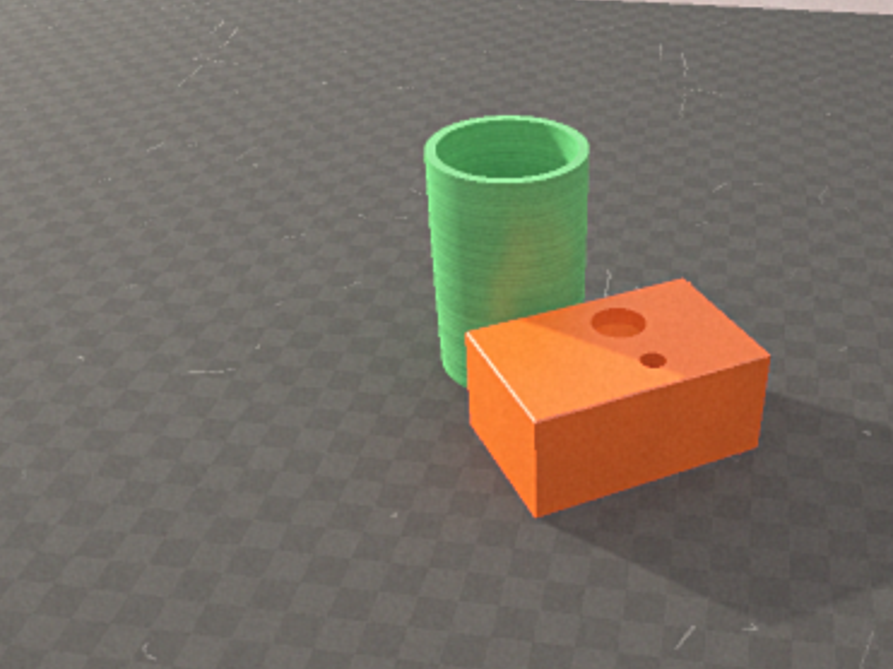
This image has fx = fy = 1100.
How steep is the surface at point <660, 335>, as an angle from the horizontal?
0°.
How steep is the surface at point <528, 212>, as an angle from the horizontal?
90°.
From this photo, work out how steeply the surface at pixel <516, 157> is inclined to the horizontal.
90°.
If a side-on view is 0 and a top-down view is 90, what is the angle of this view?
33°.
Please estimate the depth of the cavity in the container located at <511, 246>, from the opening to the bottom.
0.07 metres.
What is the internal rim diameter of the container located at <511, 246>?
0.04 metres.
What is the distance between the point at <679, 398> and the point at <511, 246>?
0.07 metres.
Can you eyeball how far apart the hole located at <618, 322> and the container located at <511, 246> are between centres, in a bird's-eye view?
0.05 metres.
